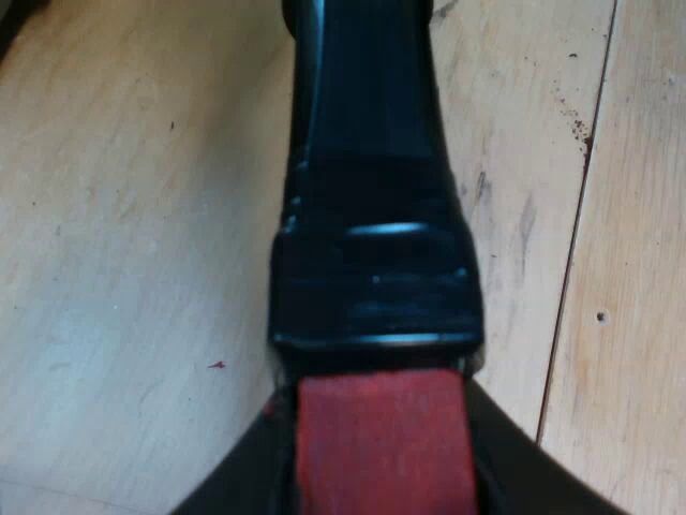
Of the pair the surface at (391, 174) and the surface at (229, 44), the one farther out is the surface at (229, 44).
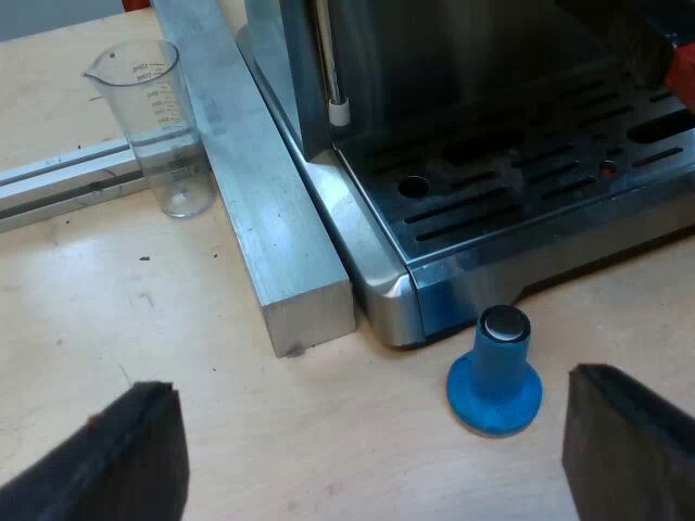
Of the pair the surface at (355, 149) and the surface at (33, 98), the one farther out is the surface at (33, 98).
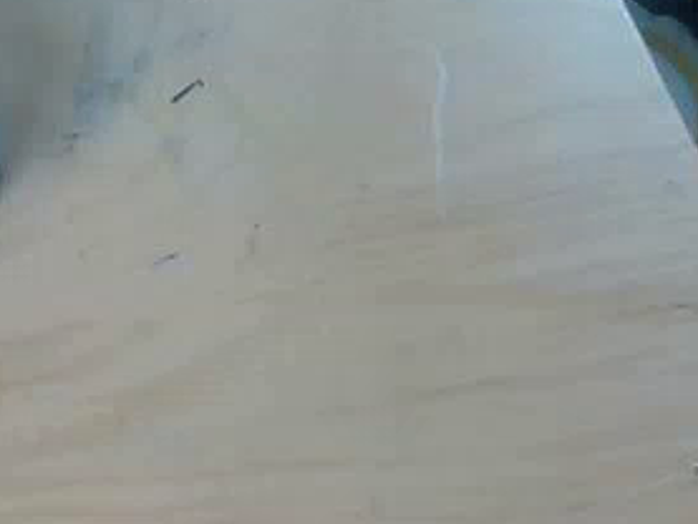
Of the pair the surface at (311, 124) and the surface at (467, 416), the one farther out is the surface at (311, 124).
